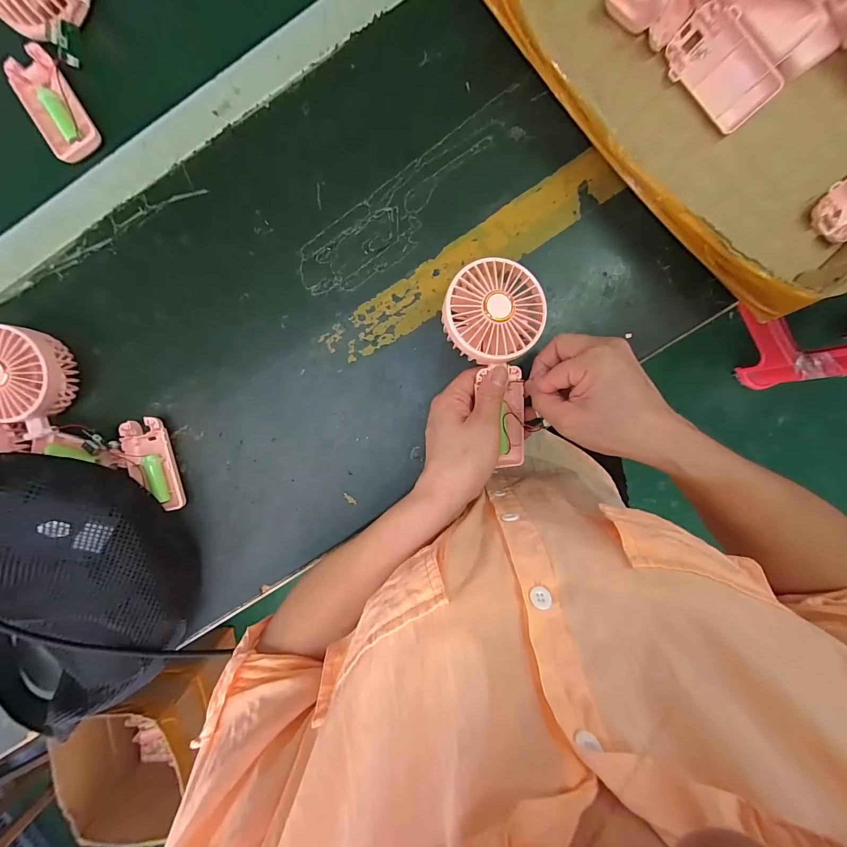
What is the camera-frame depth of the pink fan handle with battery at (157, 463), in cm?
36.9
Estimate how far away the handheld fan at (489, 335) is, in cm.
32.3
